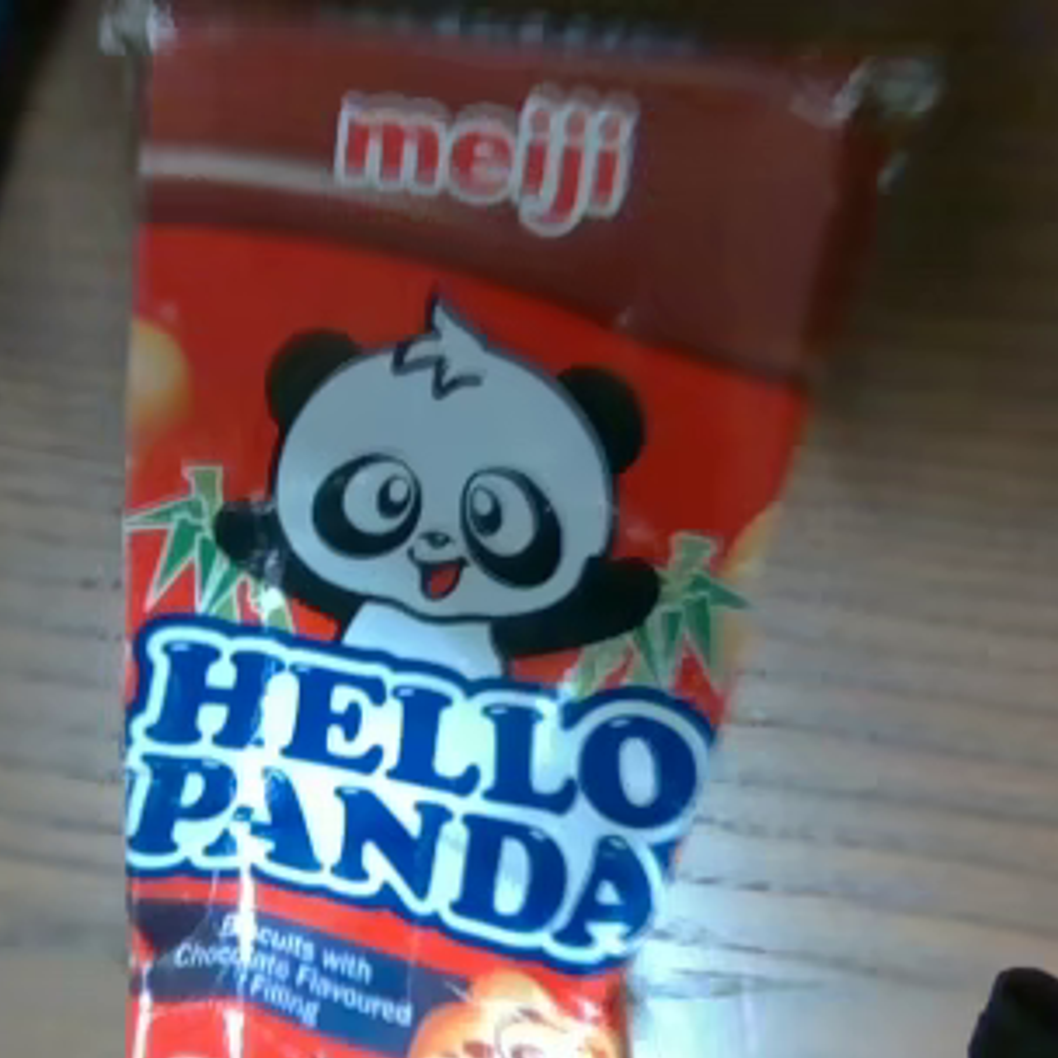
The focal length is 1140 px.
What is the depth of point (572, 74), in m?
0.088
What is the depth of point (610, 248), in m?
0.090
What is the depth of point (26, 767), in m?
0.161
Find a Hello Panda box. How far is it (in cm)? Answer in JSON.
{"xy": [506, 227], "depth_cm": 9.0}
